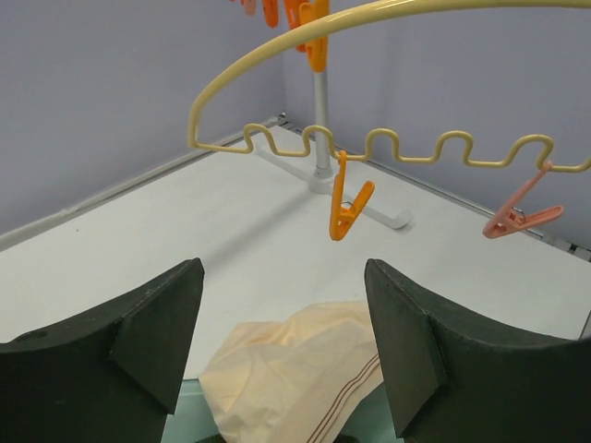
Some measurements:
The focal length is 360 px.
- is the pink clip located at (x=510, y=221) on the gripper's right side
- Yes
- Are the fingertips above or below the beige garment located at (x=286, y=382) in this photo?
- Above
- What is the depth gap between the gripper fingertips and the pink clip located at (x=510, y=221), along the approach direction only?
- About 4.0 in
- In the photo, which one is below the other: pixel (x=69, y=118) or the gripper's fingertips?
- The gripper's fingertips
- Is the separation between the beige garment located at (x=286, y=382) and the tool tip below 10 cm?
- No
